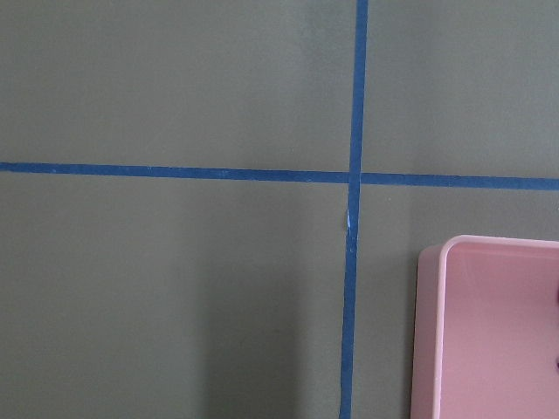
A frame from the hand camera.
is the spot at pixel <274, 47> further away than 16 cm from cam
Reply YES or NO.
YES.
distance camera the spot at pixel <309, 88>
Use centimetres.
Depth: 37.4 cm.
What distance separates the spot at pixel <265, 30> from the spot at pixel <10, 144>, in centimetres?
Straight line: 27.9 cm.
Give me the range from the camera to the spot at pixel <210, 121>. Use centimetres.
The spot at pixel <210, 121> sits about 38.3 cm away.
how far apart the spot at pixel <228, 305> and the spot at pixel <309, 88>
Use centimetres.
Around 21.4 cm.
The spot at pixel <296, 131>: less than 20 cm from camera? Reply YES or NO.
NO.
